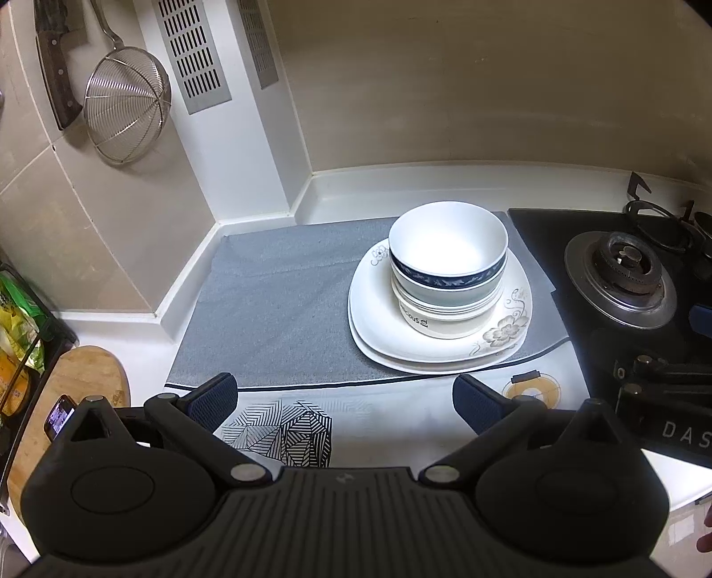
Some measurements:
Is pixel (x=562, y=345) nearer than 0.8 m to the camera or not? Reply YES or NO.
YES.
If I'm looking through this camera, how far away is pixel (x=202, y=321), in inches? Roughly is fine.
18 in.
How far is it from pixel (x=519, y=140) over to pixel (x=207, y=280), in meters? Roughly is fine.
0.60 m.
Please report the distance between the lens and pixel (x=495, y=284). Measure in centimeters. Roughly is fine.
29 cm.
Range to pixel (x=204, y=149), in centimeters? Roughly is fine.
45 cm.
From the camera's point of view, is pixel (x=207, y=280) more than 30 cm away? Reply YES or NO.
YES.
